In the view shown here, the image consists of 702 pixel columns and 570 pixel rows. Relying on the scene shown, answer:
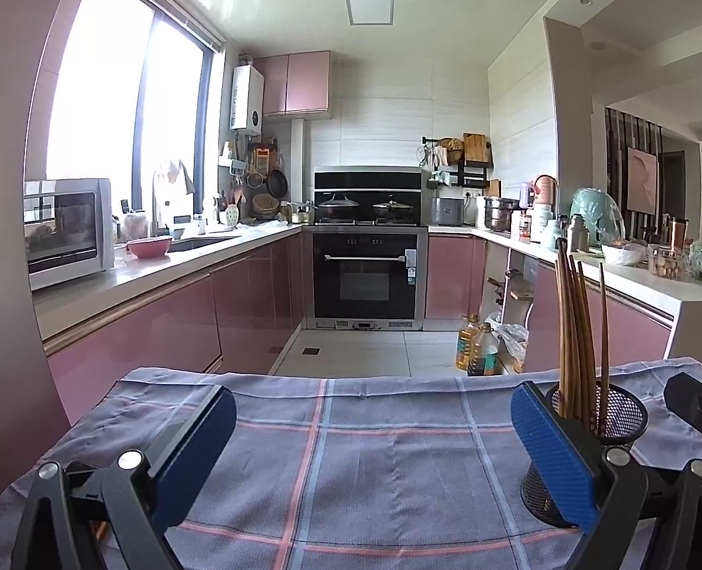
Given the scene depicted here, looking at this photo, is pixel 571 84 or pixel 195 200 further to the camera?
pixel 195 200

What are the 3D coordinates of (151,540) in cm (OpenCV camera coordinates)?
(-3.9, 4.8, 4.2)

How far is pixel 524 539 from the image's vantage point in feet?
0.58

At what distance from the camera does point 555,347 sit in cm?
112.5

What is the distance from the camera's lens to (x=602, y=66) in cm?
179.6

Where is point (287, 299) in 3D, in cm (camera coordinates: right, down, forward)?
(-40.7, 9.2, 214.6)

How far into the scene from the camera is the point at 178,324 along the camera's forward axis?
2.884 feet

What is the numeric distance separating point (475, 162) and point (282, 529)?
296.9 centimetres

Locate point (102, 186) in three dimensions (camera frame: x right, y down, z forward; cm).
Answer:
(-64.0, -25.1, 67.6)

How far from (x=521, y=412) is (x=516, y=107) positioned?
2.59 m

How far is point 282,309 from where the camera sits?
2033 millimetres

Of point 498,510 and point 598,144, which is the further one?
point 598,144

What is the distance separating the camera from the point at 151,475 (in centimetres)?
6.4

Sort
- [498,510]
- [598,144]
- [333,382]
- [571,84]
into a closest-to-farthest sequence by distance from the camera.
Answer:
[498,510]
[333,382]
[571,84]
[598,144]

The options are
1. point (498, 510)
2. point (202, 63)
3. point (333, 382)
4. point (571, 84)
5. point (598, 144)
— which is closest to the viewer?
point (498, 510)

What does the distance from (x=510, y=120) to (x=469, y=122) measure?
0.55 meters

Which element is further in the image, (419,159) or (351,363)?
(419,159)

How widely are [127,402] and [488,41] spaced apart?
2.89 meters

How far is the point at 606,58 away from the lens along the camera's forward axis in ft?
5.44

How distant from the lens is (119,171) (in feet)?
4.37

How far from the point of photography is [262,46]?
86.02 inches

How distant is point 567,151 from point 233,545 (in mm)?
2082

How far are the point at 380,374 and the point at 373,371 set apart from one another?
0.06 m
